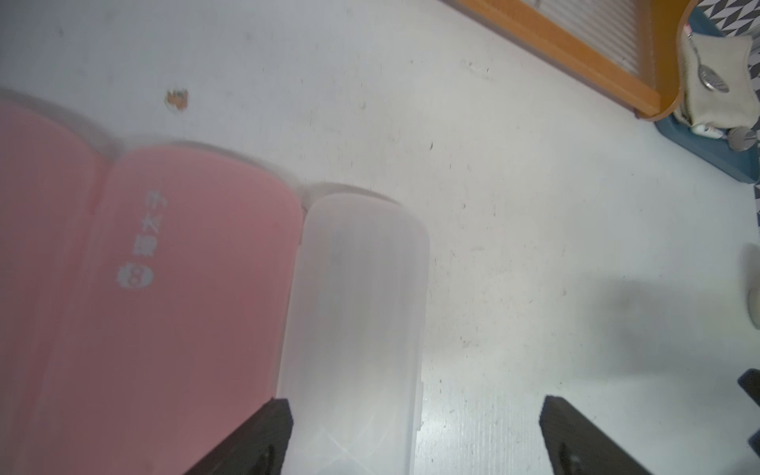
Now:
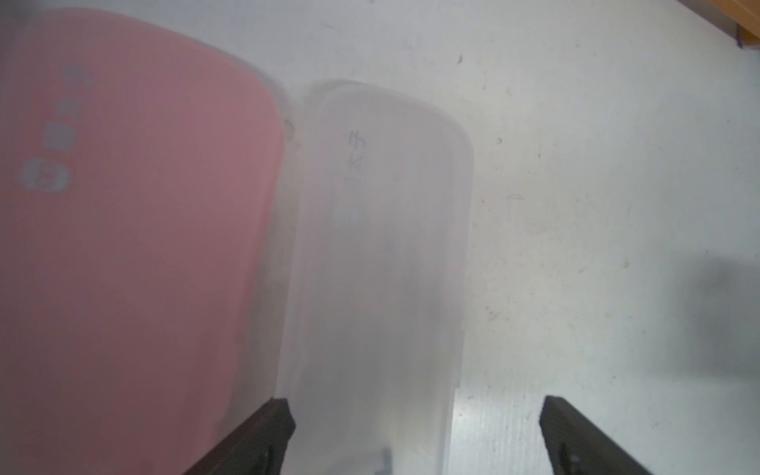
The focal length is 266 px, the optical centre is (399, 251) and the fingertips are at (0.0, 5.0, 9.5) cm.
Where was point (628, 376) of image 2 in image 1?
[571, 381]
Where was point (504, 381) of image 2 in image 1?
[477, 395]
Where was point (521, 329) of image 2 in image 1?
[488, 352]
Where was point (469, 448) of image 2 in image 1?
[452, 453]
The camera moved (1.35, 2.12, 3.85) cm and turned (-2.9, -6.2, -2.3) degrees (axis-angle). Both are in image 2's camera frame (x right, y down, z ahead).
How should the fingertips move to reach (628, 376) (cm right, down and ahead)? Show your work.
Same point in image 1: (571, 381)
Lens distortion: small
With the camera's turn undone = (571, 381) rotated by (2.9, 6.2, 2.3) degrees = (604, 382)
Disparity in x = 604 - 628 = -24 px
Pixels from centre = 604 - 399 = 205 px
Depth = (focal length × move right - pixels from centre × move ahead) / disparity = (266 × 1.35 - 205 × 3.85) / (-24) = (359.1 - 789.25) / (-24) = -430.15 / (-24) = 17.9 cm
Right of the camera ≈ 15.4 cm
Down from the camera ≈ 7.8 cm
Offset = (right, down, depth) - fingertips = (15.4, 7.8, 17.9) - (0.0, 5.0, 9.5) = (15.4, 2.8, 8.4) cm
Between the fingers? no
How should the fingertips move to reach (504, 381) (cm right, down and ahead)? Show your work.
Same point in image 1: (477, 395)
Lens distortion: small
With the camera's turn undone = (477, 395) rotated by (2.9, 6.2, 2.3) degrees = (501, 387)
Disparity in y = 387 - 381 = 6 px, too small to triangulate
Estimated depth ≈ 15.2 cm
Right of the camera ≈ 6.0 cm
Down from the camera ≈ 6.9 cm
Offset = (right, down, depth) - fingertips = (6.0, 6.9, 15.2) - (0.0, 5.0, 9.5) = (6.0, 1.9, 5.7) cm
Between the fingers? no
